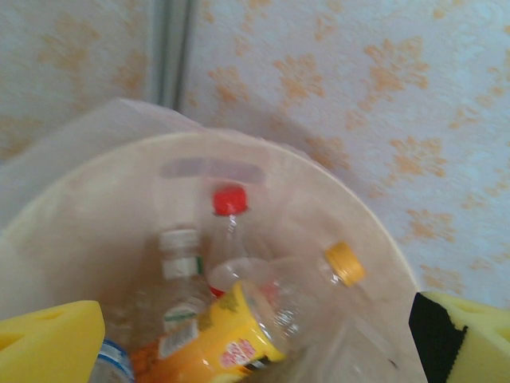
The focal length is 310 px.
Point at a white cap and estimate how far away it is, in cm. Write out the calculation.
Location: (183, 238)
Edge pixels: (159, 241), (199, 236)
Span in pixels = √((199 − 159)² + (241 − 236)²) = 40 px
Real span ≈ 3.9 cm
Distance = focal length × real span ÷ span in pixels = 310 × 3.9 ÷ 40 = 30.2 cm
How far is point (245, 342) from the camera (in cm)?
20.8
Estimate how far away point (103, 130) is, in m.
0.190
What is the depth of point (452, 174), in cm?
30.1
